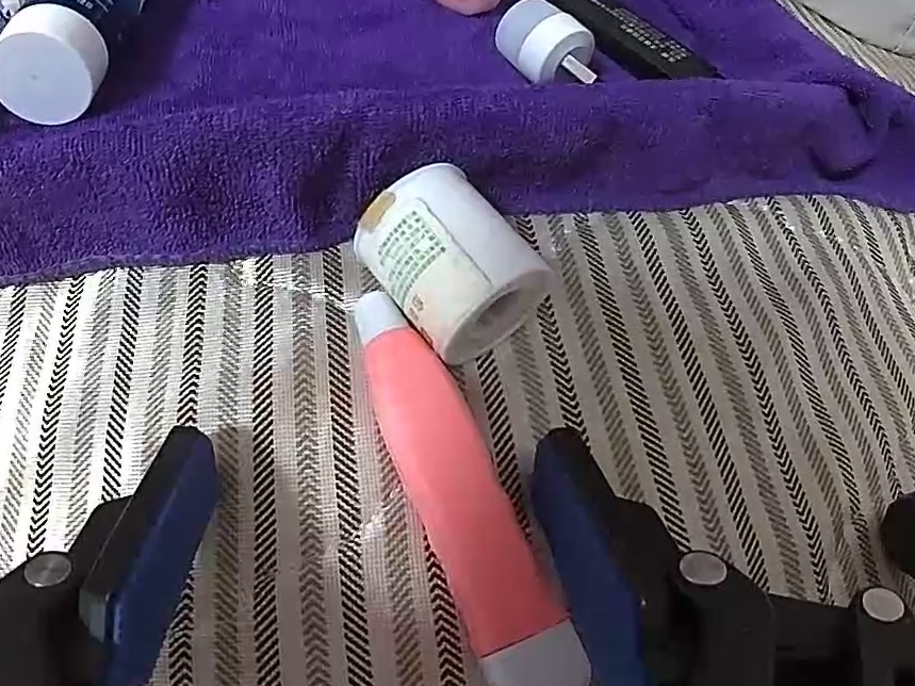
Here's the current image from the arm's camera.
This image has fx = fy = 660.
1. Which side of the white-capped bottle near (x=78, y=15), left or right in the image, would need padding to protect it from a sideways knock against the white jar?
Right.
2. If a robot asked for the rightmost of the white-capped bottle near (x=78, y=15) and the white jar picked the white-capped bottle near (x=78, y=15), did it make a mistake?
Yes.
3. If a grayscale depth render shows close things white and distant things black, which would be whiter, the pink tube near (x=451, y=494) or the black tube near (x=610, y=15)?
The pink tube.
4. Suppose a cable pulls the pink tube near (x=451, y=494) and the white cap near (x=546, y=42) toward the lens at the same speed. Does the white cap near (x=546, y=42) arrive first?
No.
5. Tearing strips off a print of this image starting at its top, which of the white jar or the white-capped bottle near (x=78, y=15) is torn away first?
The white-capped bottle.
6. To approach the pink tube near (x=451, y=494) from the side facing the black tube near (x=610, y=15), do I come in from the right or left, in the camera view?
Right.
